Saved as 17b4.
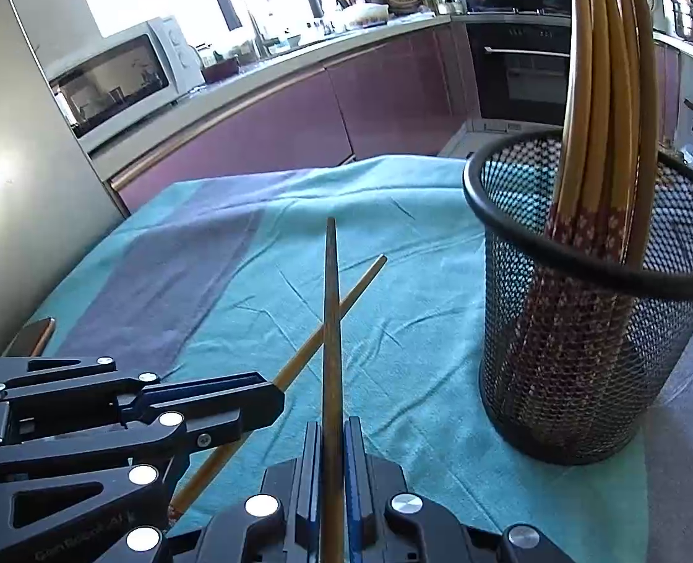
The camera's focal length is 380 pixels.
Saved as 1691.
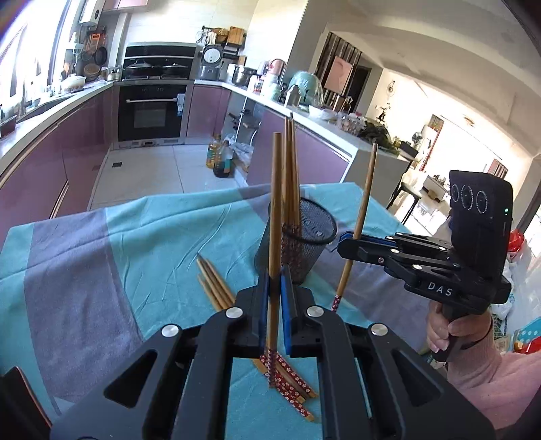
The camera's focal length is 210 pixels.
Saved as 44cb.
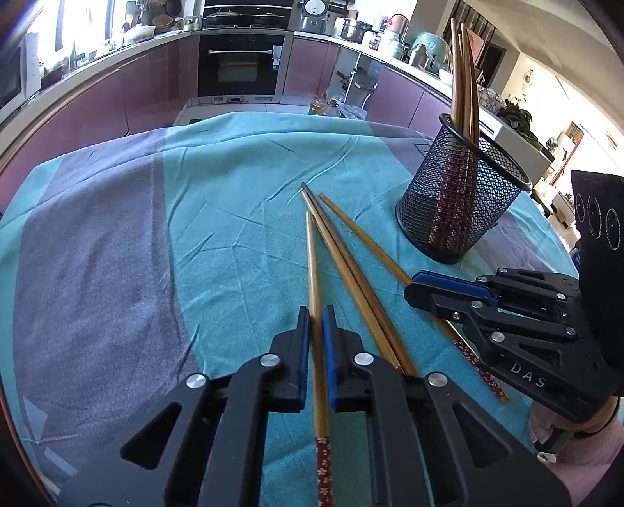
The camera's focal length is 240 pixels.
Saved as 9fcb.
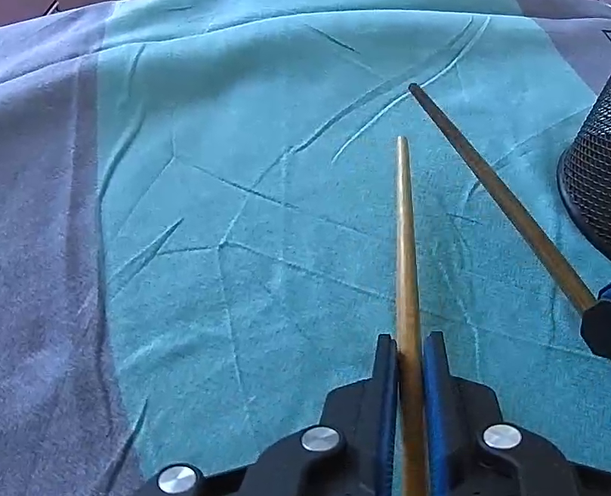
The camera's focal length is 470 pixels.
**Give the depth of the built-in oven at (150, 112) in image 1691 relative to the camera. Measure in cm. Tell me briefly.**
About 166.1 cm.

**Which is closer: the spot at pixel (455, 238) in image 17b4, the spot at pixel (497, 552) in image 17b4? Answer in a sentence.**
The spot at pixel (497, 552) in image 17b4 is closer.

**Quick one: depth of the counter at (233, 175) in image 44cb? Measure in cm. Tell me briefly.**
Somewhere near 17.4 cm.

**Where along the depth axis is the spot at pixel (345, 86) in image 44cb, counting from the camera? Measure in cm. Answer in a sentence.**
Its depth is about 142.0 cm.

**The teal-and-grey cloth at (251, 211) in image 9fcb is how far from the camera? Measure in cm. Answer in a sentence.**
I'd estimate 15.0 cm.

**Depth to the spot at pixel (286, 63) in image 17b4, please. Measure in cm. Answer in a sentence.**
It's roughly 83.7 cm from the lens.

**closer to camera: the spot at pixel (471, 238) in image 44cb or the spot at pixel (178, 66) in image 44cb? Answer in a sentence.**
The spot at pixel (471, 238) in image 44cb is closest.

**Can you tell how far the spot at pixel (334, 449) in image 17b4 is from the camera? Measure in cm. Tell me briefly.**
9.9 cm, roughly.

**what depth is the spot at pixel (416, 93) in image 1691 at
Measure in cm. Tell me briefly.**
Around 353.0 cm.

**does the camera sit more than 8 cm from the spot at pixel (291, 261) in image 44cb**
Yes

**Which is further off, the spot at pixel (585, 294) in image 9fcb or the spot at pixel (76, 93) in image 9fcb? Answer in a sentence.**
My answer is the spot at pixel (76, 93) in image 9fcb.

